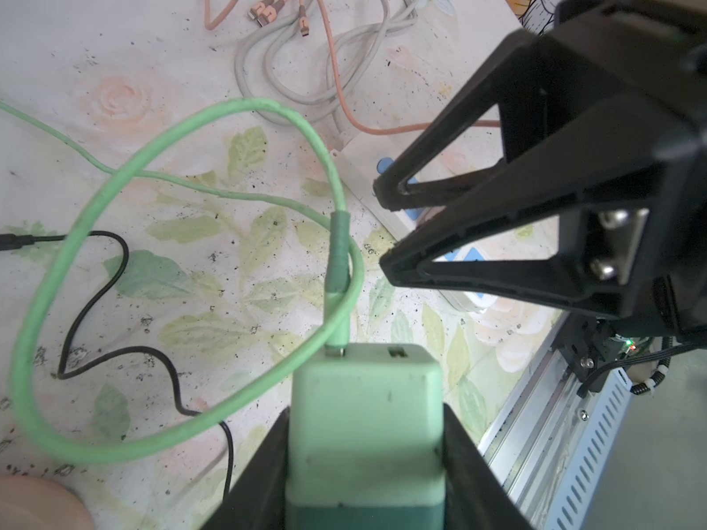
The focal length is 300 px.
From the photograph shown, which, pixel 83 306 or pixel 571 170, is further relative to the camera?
pixel 83 306

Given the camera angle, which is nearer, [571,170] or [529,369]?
[571,170]

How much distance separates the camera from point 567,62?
0.293 ft

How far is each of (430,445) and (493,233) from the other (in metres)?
0.057

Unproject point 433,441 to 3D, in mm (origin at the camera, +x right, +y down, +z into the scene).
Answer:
(20, 41, 76)

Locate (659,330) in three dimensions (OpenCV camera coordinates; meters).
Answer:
(0.321, 0.064, 0.300)

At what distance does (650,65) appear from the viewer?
6.8 cm

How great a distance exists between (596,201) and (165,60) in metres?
0.310

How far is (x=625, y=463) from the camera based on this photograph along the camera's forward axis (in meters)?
0.319

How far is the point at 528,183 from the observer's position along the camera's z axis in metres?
0.075

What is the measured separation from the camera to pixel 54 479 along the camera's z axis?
0.564 ft

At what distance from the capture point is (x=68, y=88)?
216 millimetres

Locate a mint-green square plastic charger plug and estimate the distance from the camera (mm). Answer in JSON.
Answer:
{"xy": [366, 413], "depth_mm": 76}

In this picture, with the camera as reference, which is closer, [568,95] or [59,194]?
[568,95]

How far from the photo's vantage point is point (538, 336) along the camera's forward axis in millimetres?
319

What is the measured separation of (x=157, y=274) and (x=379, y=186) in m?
0.168

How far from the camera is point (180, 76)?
246 millimetres

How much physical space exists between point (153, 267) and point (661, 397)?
57.0 cm
